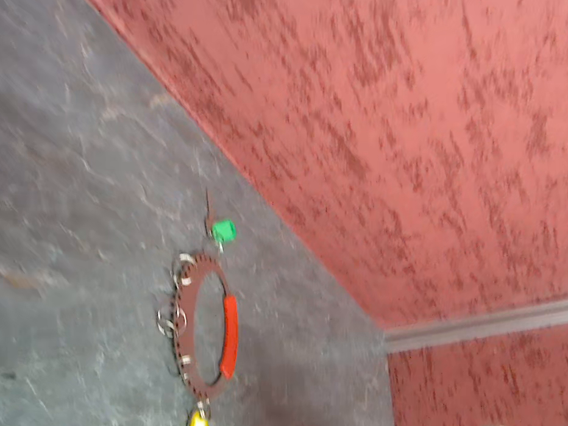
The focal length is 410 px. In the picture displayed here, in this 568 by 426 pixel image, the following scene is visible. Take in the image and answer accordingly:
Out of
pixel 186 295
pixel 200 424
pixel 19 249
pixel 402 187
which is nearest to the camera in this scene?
pixel 19 249

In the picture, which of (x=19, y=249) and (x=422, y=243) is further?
(x=422, y=243)

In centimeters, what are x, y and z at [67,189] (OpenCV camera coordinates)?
(-16.0, -1.5, 29.3)

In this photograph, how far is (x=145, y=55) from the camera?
0.45 metres

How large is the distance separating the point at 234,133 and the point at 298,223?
18.8 cm

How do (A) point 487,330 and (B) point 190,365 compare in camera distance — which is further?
(A) point 487,330

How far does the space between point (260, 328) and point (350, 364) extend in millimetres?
271

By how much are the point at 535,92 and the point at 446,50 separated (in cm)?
11.4

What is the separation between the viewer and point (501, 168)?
0.56 meters

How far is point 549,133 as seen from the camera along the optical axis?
0.51 meters

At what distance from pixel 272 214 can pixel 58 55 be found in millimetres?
326

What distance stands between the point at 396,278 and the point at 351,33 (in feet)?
1.49

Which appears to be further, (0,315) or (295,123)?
(295,123)

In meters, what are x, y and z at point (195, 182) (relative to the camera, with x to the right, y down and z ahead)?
(-0.097, -0.029, 0.440)

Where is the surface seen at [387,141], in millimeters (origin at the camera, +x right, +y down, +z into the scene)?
(122, -78, 523)

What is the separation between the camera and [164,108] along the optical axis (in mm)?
430

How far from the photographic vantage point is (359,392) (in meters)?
0.68

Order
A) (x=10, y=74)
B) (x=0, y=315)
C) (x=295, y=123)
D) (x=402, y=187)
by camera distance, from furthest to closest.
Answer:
(x=402, y=187) > (x=295, y=123) > (x=10, y=74) > (x=0, y=315)

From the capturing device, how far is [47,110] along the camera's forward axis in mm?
299

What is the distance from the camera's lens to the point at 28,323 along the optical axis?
0.771 feet

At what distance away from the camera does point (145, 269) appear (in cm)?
33.5

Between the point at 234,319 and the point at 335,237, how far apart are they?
0.967ft

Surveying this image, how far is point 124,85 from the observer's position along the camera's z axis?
1.263 feet
